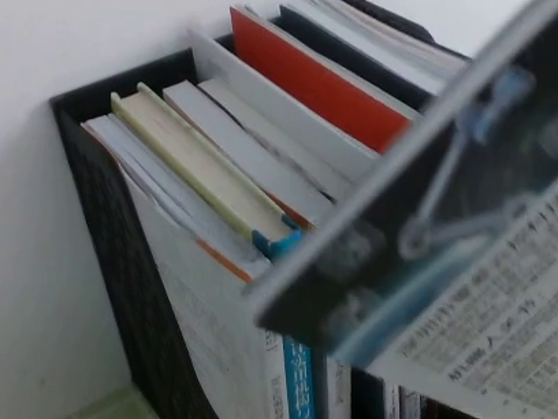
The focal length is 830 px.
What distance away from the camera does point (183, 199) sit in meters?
0.433

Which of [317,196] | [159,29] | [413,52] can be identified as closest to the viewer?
[317,196]

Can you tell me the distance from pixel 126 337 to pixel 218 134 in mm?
234

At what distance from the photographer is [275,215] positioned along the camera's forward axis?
403 millimetres

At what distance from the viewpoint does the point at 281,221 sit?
400 mm

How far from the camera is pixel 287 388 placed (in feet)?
1.444

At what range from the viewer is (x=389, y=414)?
502mm

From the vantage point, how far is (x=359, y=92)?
17.61 inches

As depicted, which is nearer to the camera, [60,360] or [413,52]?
[413,52]

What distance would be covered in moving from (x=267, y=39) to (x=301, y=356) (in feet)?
0.640

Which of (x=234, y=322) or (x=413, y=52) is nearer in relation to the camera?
(x=234, y=322)

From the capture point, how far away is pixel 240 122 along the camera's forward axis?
0.486 metres

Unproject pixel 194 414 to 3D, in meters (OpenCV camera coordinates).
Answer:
(-0.057, 0.140, 0.566)

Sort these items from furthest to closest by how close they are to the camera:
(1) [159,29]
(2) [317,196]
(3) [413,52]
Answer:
(1) [159,29] → (3) [413,52] → (2) [317,196]

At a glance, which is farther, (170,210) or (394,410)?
(394,410)

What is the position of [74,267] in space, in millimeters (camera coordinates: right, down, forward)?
(-145, 42, 602)

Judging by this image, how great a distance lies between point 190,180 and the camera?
43.8cm

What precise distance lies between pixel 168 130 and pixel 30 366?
246 mm

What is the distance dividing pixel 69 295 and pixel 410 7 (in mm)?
345

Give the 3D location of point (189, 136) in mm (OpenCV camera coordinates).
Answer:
(-50, -41, 472)

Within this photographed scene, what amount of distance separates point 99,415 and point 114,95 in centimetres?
27.9

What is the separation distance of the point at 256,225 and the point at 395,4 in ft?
1.072

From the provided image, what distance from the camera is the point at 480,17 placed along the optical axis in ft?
2.367
